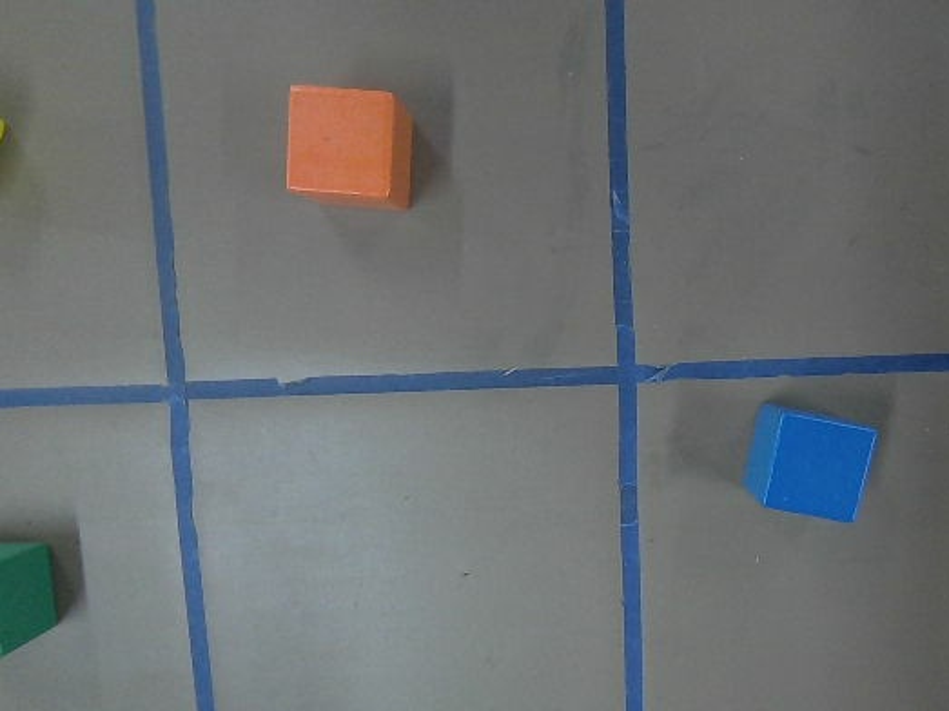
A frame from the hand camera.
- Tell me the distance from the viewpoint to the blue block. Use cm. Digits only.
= 41.9
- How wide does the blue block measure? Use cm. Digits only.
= 6.0
